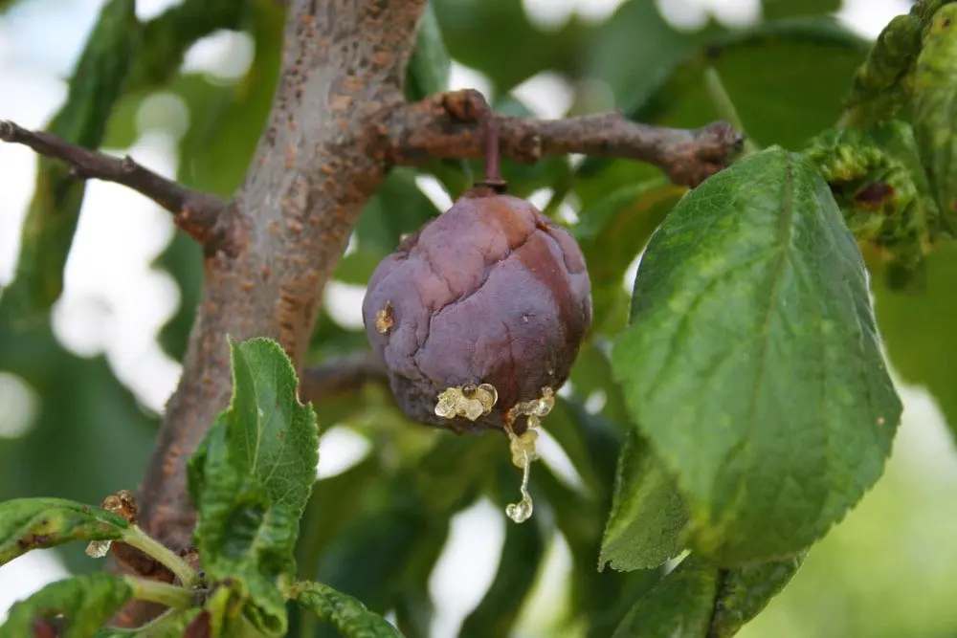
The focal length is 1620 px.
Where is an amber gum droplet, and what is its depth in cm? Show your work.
Pixel: (526, 448)
Endpoints: (516, 521), (543, 387)
Apparent size = sqrt((543 - 516)^2 + (521 - 387)^2) = 137 px
Physical size: about 2.0 cm
Depth = focal length * physical size / apparent size = 1620 * 2.0 / 137 = 23.6 cm
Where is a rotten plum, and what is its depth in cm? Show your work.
Pixel: (480, 311)
Endpoints: (449, 426), (489, 116)
Apparent size = sqrt((489 - 449)^2 + (426 - 116)^2) = 313 px
Physical size: about 4.5 cm
Depth = focal length * physical size / apparent size = 1620 * 4.5 / 313 = 23.3 cm
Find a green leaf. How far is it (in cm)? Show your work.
Pixel: (759, 360)
Endpoints: (745, 159), (773, 558)
Apparent size = sqrt((773 - 745)^2 + (558 - 159)^2) = 400 px
Physical size: about 5.0 cm
Depth = focal length * physical size / apparent size = 1620 * 5.0 / 400 = 20.2 cm
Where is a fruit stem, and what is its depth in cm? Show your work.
Pixel: (490, 149)
Endpoints: (483, 96), (496, 191)
Apparent size = sqrt((496 - 483)^2 + (191 - 96)^2) = 96 px
Physical size: about 1.5 cm
Depth = focal length * physical size / apparent size = 1620 * 1.5 / 96 = 25.3 cm
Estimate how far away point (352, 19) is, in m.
0.266
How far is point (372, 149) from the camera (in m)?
0.262
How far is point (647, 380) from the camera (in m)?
0.200
